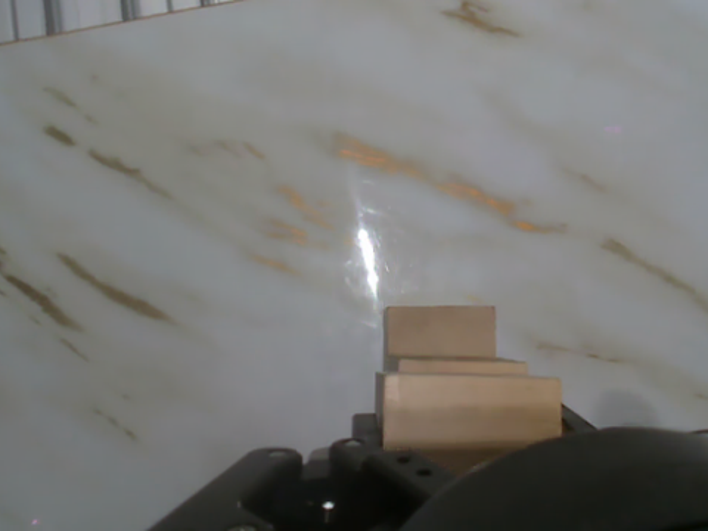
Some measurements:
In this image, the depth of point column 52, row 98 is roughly 14.5 inches.
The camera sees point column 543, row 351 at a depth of 13.4 inches.
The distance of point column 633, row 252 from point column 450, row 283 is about 3.7 inches.
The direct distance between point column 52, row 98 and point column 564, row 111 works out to 11.0 inches.
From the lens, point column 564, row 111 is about 14.0 inches away.
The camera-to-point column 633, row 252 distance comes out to 13.6 inches.
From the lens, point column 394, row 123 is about 14.1 inches away.
